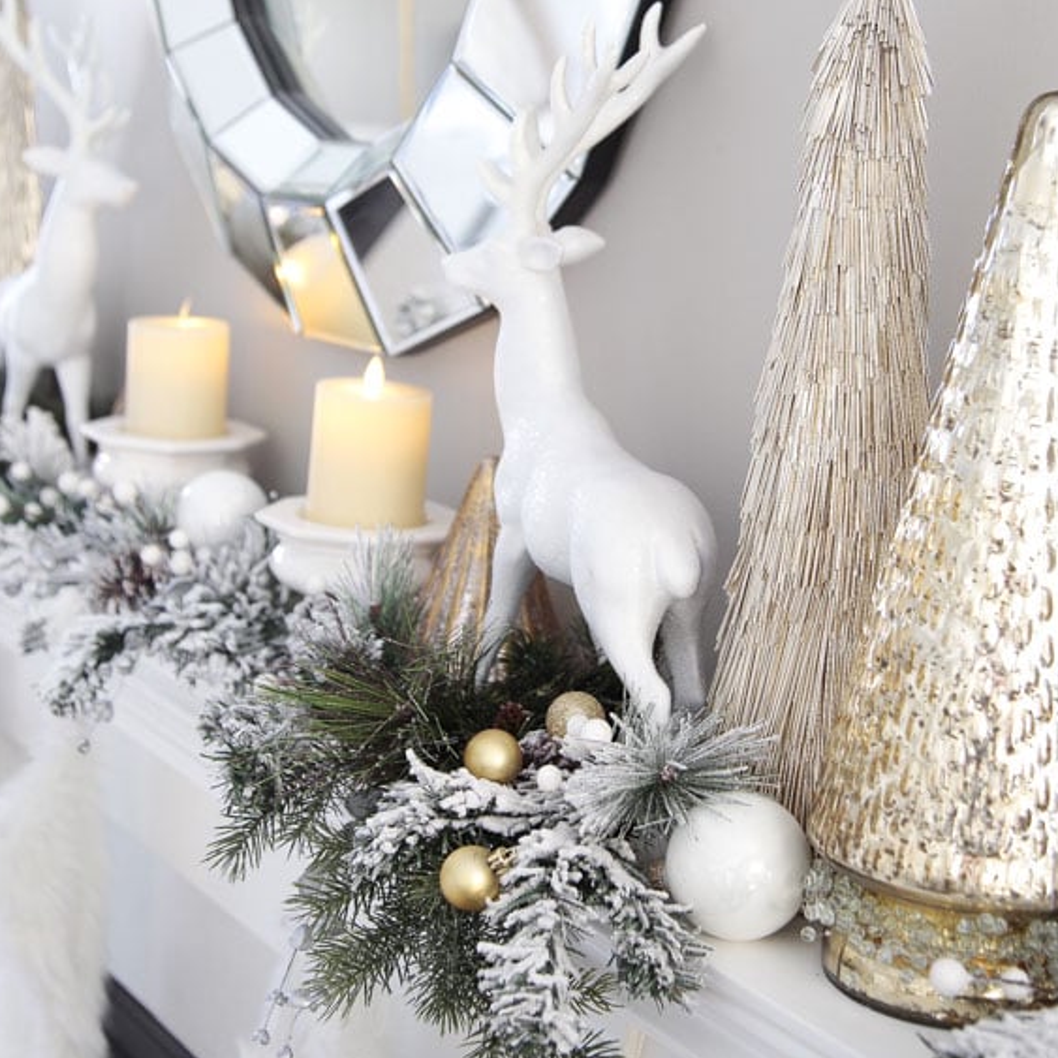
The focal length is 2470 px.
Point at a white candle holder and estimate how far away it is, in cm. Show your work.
Position in the image: (342, 545)
Edges: (275, 547), (444, 540)
Span in pixels = √((444 − 275)² + (547 − 540)²) = 169 px
Actual span ≈ 11.1 cm
Distance from the camera = focal length × actual span / span in pixels = 2470 × 11.1 / 169 = 162.2 cm
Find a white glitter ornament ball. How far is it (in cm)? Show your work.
Position in the image: (739, 865)
Edges: (739, 793), (739, 938)
Span in pixels = 938 − 793 = 145 px
Actual span ≈ 7.2 cm
Distance from the camera = focal length × actual span / span in pixels = 2470 × 7.2 / 145 = 122.6 cm
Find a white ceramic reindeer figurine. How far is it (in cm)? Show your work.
Position in the image: (560, 427)
Edges: (560, 61), (651, 713)
Span in pixels = √((651 − 560)² + (713 − 61)²) = 658 px
Actual span ≈ 37.6 cm
Distance from the camera = focal length × actual span / span in pixels = 2470 × 37.6 / 658 = 141.1 cm
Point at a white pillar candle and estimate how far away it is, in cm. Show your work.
Position in the image: (369, 451)
Edges: (363, 527), (376, 357)
Span in pixels = √((376 − 363)² + (527 − 357)²) = 170 px
Actual span ≈ 11.3 cm
Distance from the camera = focal length × actual span / span in pixels = 2470 × 11.3 / 170 = 164.2 cm
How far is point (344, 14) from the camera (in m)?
1.867
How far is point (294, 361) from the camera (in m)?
1.987
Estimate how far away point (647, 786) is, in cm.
123.7
